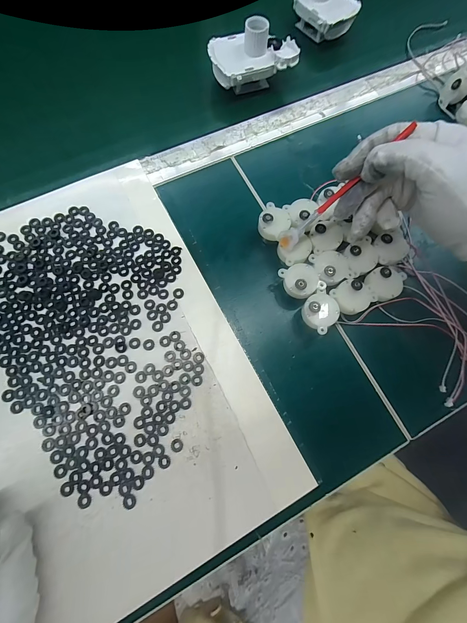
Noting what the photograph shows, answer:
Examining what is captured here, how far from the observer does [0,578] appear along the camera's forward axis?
0.599ft

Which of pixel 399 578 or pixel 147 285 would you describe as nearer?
pixel 399 578

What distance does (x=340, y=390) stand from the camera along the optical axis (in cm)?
25.4

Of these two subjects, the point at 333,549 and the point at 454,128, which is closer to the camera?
the point at 454,128

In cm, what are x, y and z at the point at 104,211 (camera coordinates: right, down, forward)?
(-13.9, -10.8, 29.0)

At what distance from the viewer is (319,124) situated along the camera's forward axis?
337 millimetres

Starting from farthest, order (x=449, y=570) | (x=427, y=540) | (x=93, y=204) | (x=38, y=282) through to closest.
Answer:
1. (x=93, y=204)
2. (x=38, y=282)
3. (x=427, y=540)
4. (x=449, y=570)

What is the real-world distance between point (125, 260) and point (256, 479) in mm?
241

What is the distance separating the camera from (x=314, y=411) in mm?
248

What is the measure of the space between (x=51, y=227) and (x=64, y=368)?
149mm

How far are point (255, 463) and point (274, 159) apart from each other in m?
0.33

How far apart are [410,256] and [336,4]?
0.35 m

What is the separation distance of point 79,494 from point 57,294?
179 mm

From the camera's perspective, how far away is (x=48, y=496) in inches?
8.60

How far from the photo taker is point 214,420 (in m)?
0.24

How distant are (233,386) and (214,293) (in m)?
0.09

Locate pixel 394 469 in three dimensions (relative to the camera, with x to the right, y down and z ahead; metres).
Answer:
(0.209, 0.204, 0.348)

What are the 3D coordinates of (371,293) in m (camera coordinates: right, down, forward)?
(0.131, -0.017, 0.255)

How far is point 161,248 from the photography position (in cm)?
28.3

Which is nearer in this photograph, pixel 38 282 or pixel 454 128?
pixel 454 128

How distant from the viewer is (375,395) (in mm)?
255

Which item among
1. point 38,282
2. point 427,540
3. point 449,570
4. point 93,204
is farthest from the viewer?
point 93,204

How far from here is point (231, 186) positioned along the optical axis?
0.31 m
